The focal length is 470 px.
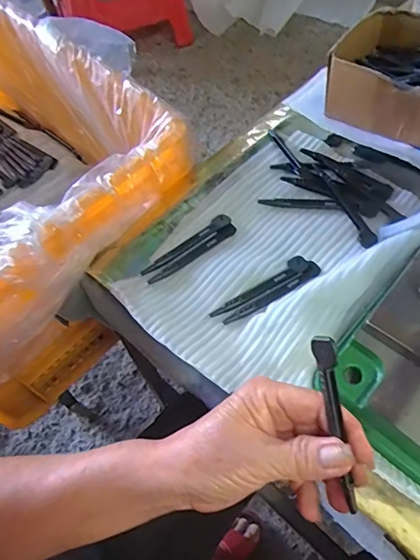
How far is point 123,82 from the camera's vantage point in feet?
1.624

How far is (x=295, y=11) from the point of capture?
1434 millimetres

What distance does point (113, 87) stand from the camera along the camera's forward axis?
1.662 ft

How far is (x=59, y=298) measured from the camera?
0.432 m

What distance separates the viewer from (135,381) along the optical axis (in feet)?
3.056

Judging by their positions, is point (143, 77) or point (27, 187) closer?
point (27, 187)

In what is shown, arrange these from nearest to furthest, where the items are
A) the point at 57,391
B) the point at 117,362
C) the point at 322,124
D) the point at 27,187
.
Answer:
1. the point at 322,124
2. the point at 57,391
3. the point at 27,187
4. the point at 117,362

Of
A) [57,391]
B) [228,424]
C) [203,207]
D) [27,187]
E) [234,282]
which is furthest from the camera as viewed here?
[27,187]

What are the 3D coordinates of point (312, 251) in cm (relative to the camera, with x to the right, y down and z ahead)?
(9.3, -2.6, 42.6)

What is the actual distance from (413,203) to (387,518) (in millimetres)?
278

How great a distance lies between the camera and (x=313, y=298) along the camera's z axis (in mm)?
386

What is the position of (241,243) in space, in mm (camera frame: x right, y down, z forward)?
(29, -34, 437)

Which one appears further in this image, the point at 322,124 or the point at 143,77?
the point at 143,77

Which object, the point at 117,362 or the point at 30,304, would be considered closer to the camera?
the point at 30,304

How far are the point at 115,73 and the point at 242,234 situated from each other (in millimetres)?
227

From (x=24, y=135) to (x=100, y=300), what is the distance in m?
0.412

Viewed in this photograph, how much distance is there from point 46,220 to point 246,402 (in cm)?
24.7

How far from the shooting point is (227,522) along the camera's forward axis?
0.454 metres

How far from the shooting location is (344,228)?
0.433 m

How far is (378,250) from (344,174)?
0.302 ft

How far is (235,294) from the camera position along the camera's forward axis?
0.403m

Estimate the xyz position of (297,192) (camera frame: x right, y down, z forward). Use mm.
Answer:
(86, -85, 460)

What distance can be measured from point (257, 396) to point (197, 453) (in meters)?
0.045
